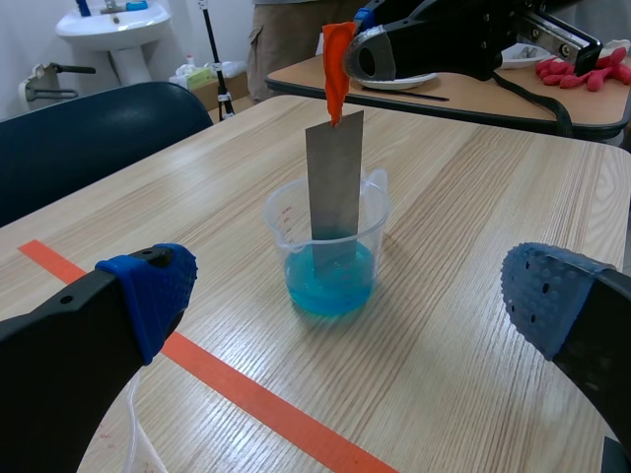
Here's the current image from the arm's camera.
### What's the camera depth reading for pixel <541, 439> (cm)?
Roughly 22.6 centimetres

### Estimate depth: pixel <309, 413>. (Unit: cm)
Roughly 25.0 centimetres

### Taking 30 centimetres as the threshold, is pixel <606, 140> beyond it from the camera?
Yep

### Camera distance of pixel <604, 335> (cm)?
Roughly 7.5 centimetres

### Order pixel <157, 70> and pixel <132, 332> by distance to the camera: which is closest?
Pixel <132, 332>

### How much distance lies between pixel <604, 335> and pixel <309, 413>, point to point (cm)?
Roughly 20.6 centimetres

